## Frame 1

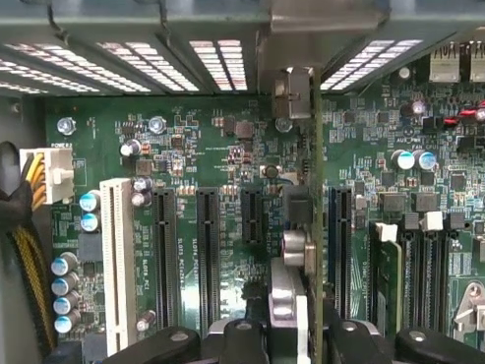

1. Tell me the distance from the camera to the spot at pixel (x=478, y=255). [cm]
About 17.8 cm.
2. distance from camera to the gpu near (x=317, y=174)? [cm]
About 11.5 cm.
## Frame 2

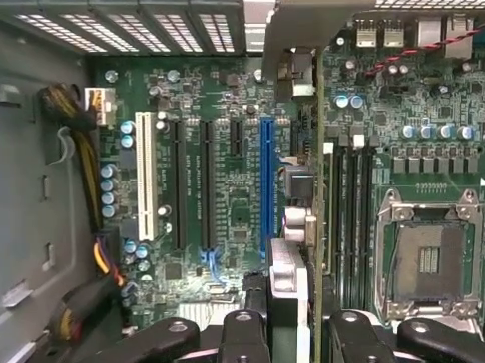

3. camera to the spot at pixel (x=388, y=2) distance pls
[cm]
About 21.2 cm.
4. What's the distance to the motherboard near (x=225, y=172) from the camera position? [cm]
About 27.4 cm.
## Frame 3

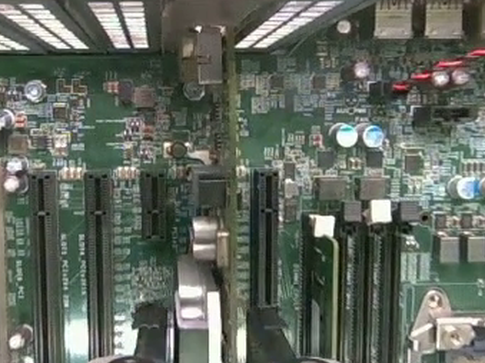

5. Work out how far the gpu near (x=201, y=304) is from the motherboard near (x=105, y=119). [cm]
About 8.7 cm.
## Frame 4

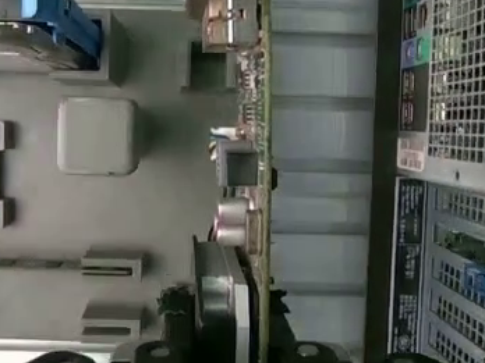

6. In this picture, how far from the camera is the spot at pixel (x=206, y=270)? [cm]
About 13.6 cm.
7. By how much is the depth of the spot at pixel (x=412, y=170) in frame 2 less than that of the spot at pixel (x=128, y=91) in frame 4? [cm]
6.9 cm.
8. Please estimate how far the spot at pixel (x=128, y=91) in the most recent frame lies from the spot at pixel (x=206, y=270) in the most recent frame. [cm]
About 21.9 cm.
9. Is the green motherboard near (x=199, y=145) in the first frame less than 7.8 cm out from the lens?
No.
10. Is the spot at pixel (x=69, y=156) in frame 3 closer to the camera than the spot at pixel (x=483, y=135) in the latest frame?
Yes.
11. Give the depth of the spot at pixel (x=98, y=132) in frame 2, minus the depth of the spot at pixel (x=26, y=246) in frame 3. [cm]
6.9 cm.
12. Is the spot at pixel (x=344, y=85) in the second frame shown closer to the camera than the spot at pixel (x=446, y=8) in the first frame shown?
No.
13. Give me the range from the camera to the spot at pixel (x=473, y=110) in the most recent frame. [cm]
About 25.2 cm.
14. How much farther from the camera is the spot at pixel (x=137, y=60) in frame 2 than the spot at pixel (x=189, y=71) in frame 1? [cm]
14.5 cm.
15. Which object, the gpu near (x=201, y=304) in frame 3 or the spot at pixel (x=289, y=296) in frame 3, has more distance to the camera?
The spot at pixel (x=289, y=296) in frame 3.
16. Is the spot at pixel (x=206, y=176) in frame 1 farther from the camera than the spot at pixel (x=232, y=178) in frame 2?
No.
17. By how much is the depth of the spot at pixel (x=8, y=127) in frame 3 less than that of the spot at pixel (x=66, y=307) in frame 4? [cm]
14.3 cm.
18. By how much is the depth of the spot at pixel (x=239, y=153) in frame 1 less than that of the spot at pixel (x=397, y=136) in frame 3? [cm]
3.9 cm.
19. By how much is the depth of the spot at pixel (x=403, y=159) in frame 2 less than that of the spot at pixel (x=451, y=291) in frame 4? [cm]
5.0 cm.
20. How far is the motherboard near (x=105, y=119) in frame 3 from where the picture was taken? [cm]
About 20.4 cm.
